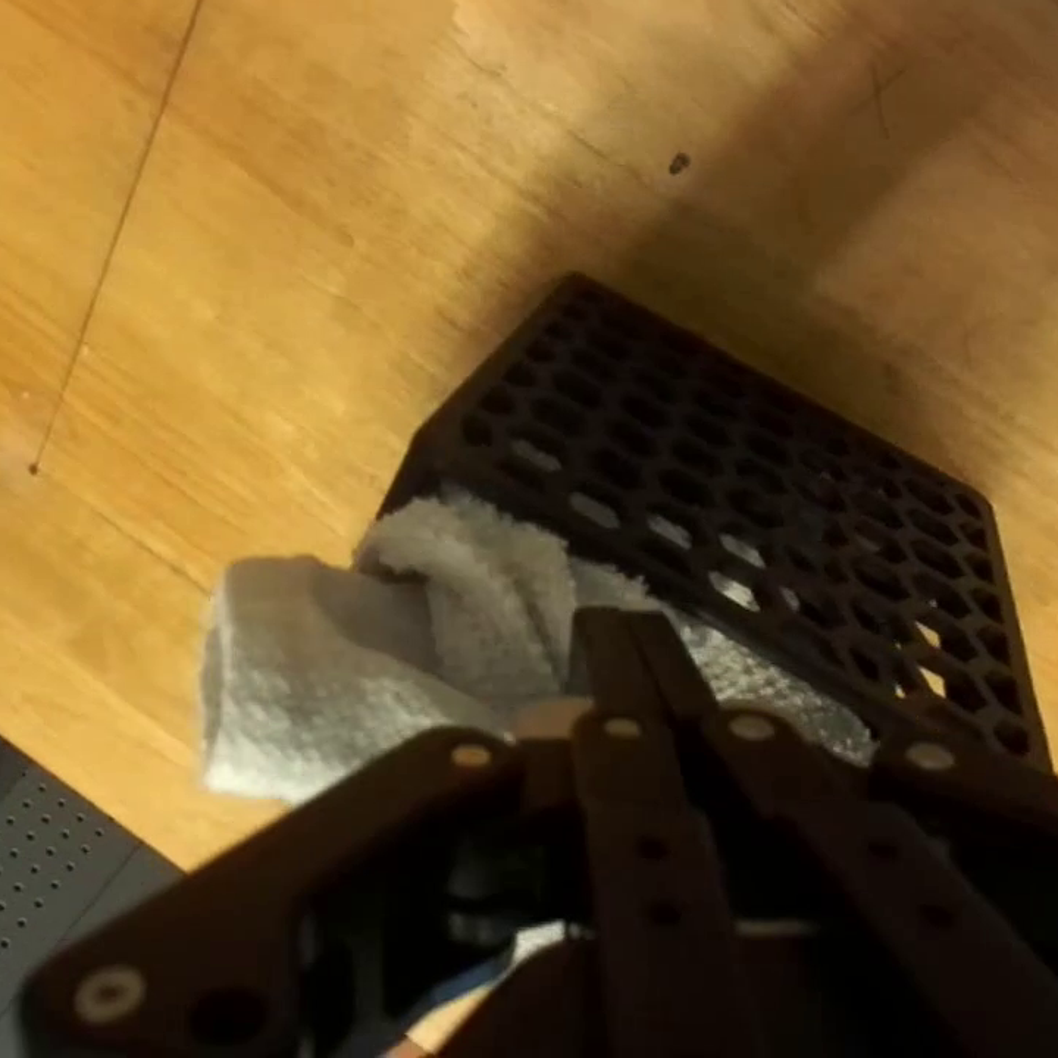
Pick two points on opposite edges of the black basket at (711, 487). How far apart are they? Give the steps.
Physical size ≈ 13.5 cm
Edge pixels: (463, 385), (1019, 633)
Apparent size = sqrt((1019 - 463)^2 + (633 - 385)^2) = 609 px
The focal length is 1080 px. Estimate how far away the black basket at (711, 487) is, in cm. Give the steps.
Depth = focal length * physical size / apparent size = 1080 * 13.5 / 609 = 23.9 cm
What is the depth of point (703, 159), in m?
0.29
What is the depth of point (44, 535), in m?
0.44
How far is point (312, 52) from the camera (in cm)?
31.2
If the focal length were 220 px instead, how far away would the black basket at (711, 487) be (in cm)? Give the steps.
Depth = focal length * physical size / apparent size = 220 * 13.5 / 609 = 4.9 cm
